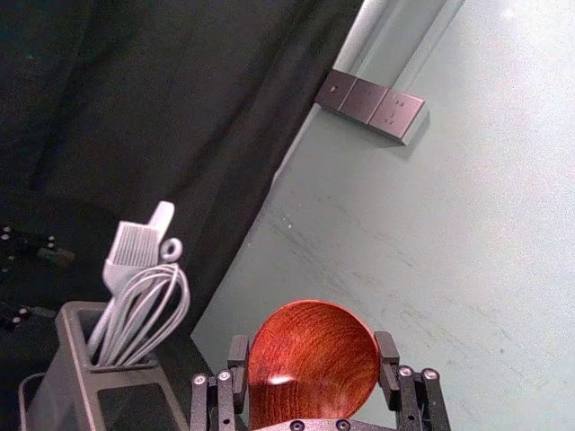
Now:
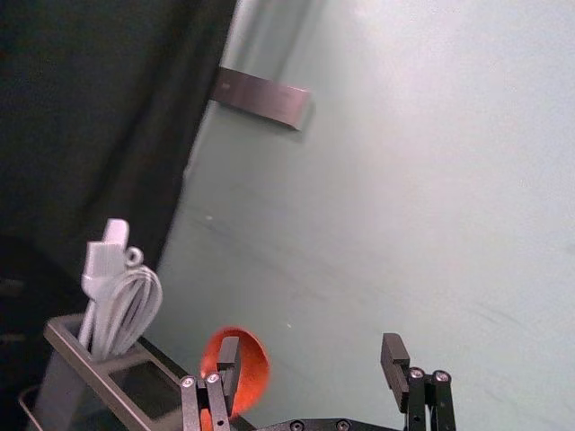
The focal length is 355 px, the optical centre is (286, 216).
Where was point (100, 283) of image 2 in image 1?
[123, 272]
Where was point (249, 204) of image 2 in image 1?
[334, 219]
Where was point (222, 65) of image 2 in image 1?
[334, 67]
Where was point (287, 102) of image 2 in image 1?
[397, 112]
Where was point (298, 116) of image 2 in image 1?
[408, 128]
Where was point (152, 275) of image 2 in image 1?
[180, 275]
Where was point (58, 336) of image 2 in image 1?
[66, 325]
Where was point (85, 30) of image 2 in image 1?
[202, 19]
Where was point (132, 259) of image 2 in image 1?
[170, 251]
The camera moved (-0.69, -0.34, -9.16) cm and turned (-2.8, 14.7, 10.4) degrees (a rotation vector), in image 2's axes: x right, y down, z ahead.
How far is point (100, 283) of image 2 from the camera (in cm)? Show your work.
Same point in image 1: (123, 272)
Lens distortion: small
With the camera's turn undone = (123, 272) rotated by (2.8, -14.7, -10.4) degrees = (12, 304)
Shift in x = 12 - 100 = -88 px
Pixels from centre = 12 - 286 = -274 px
Depth = (focal length · move right - pixels from centre · move ahead) / shift = (355 · (-0.69) - (-274) · (-9.16)) / (-88) = (-244.95 - 2509.84) / (-88) = -2754.79 / (-88) = 31.3 cm
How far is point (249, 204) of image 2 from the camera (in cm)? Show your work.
Same point in image 1: (334, 219)
Lens distortion: small
With the camera's turn undone = (334, 219) rotated by (2.8, -14.7, -10.4) degrees = (241, 201)
Shift in x = 241 - 249 = -8 px, too small to triangulate
Depth ≈ 90.3 cm
